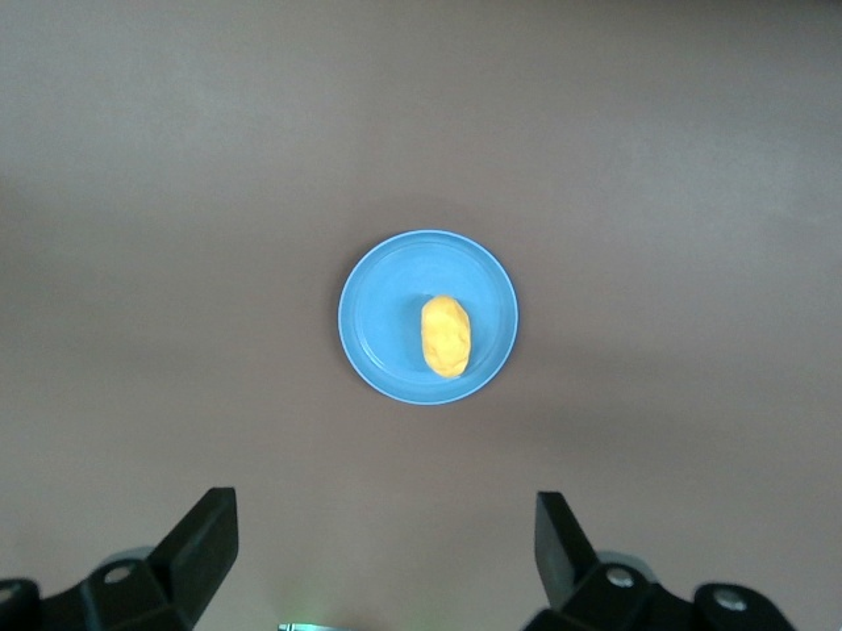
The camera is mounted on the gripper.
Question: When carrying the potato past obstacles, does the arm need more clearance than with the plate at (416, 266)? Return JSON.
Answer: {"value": "no"}

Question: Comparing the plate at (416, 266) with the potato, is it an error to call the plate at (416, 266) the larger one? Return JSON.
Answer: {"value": "no"}

